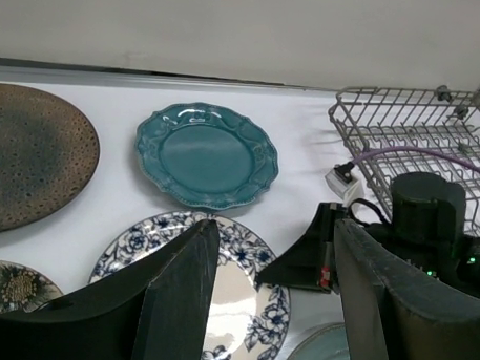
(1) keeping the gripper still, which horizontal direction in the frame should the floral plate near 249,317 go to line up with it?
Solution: right
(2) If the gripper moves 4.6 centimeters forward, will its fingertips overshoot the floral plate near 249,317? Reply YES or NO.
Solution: NO
